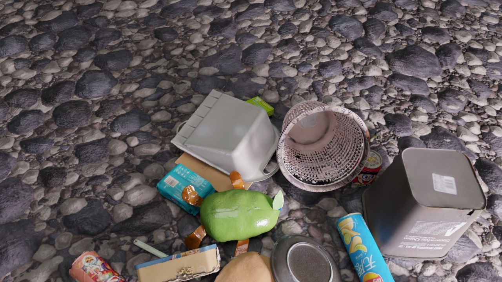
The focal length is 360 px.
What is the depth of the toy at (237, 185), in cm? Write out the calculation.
Opposite edges: (182, 198), (283, 198)
Real span ~ 24.5 cm
Span in pixels = 283 - 182 = 101 px
Depth = focal length * real span / span in pixels = 360 * 24.5 / 101 = 87.3 cm
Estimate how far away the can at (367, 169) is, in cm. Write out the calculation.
Opposite edges: (379, 153), (359, 186)
Real span ~ 10.2 cm
Span in pixels = sqrt((379 - 359)**2 + (186 - 153)**2) = 39 px
Depth = focal length * real span / span in pixels = 360 * 10.2 / 39 = 94.2 cm
